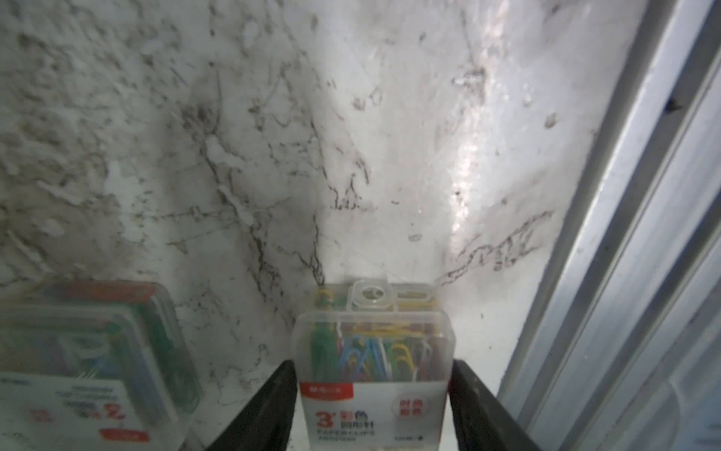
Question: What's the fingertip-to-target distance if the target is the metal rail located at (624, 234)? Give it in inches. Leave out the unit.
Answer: 3.9

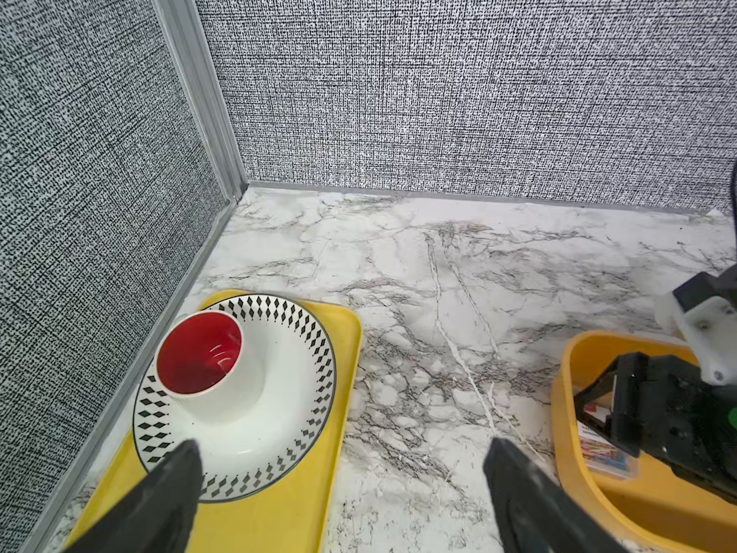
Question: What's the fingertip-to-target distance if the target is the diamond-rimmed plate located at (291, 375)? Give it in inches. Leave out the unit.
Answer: 11.0

